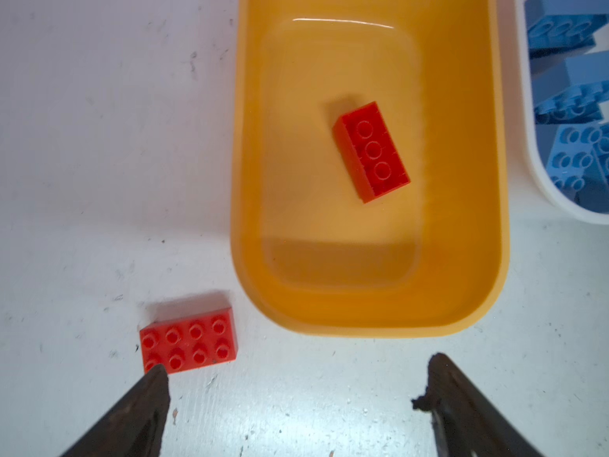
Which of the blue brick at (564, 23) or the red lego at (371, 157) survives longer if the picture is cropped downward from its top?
The red lego.
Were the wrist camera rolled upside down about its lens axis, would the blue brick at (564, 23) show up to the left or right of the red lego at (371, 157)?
Left.
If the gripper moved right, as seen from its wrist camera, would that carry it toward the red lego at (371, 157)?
Yes.
